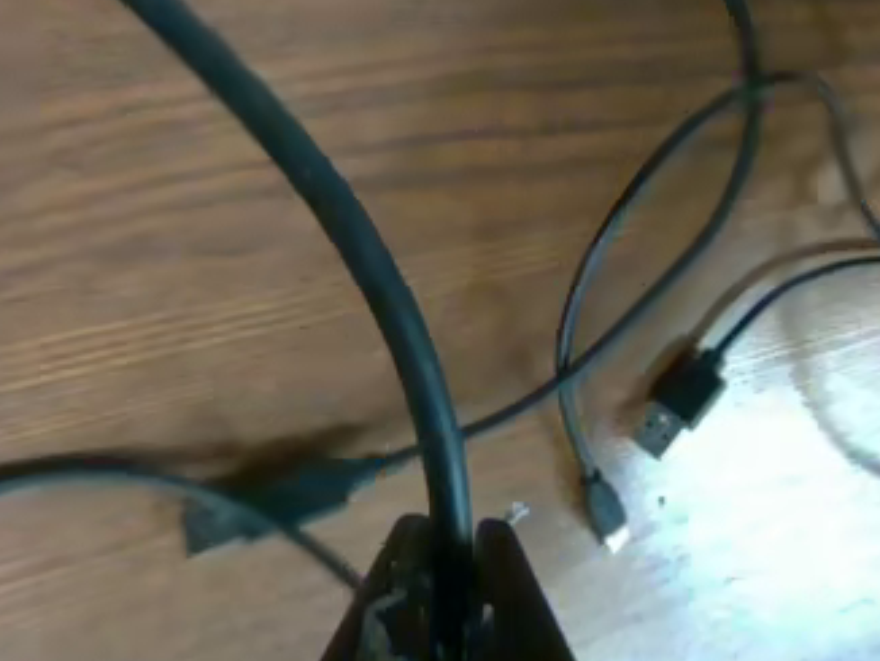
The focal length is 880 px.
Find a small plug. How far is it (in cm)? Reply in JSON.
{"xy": [684, 392], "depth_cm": 25.2}
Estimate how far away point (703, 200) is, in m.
0.250
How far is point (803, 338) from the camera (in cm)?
27.0
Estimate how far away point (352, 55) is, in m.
0.208
